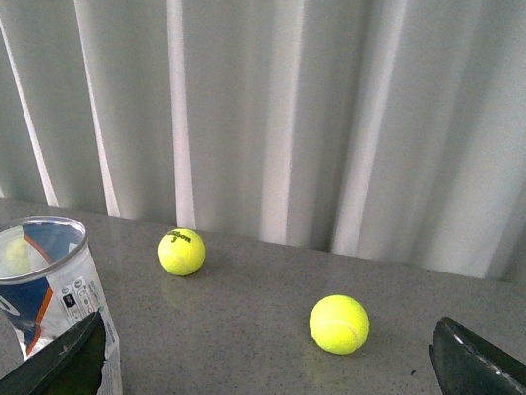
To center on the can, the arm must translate left.
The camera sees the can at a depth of twenty-six centimetres.
